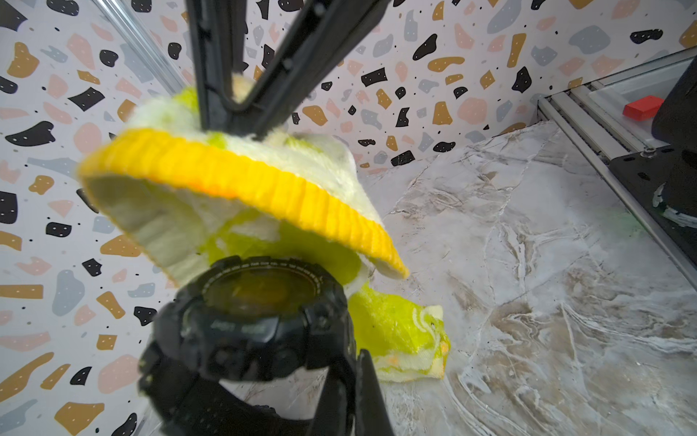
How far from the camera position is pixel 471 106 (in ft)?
1.717

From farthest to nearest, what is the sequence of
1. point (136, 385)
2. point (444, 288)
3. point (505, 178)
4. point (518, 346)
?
point (136, 385) > point (505, 178) > point (444, 288) > point (518, 346)

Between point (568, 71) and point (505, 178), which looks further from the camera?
point (568, 71)

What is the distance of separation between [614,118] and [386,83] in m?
0.385

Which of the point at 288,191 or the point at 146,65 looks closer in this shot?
the point at 288,191

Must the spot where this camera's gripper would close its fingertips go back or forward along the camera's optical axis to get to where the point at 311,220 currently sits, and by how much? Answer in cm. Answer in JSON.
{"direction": "back", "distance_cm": 2.3}

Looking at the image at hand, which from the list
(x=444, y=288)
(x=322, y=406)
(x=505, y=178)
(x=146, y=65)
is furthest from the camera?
(x=146, y=65)

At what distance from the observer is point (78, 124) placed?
0.430 meters

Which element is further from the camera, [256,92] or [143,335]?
[143,335]

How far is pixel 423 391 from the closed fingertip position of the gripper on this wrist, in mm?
220

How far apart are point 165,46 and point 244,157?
696 millimetres

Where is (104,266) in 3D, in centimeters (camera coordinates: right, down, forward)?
(-42.4, 6.6, 43.2)

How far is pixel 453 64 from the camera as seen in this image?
0.481 m

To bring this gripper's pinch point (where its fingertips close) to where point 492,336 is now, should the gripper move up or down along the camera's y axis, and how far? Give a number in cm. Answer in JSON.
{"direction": "down", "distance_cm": 6.2}

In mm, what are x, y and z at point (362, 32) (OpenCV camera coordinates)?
(6, -61, 83)

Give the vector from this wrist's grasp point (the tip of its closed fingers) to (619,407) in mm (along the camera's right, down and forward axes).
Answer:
(224, 87, 103)

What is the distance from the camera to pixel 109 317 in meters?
0.427

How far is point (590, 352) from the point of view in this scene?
0.742 ft

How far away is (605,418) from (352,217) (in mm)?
281

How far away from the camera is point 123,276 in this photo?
1.485 feet

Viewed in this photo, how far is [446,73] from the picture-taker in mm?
492

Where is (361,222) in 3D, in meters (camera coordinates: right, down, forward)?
(0.006, -0.001, 0.085)

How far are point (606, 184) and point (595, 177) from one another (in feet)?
0.054

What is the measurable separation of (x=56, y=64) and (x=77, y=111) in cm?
7.4

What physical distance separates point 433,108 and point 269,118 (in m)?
0.557

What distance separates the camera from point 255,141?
7.9 centimetres

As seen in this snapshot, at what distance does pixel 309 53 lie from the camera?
0.071m
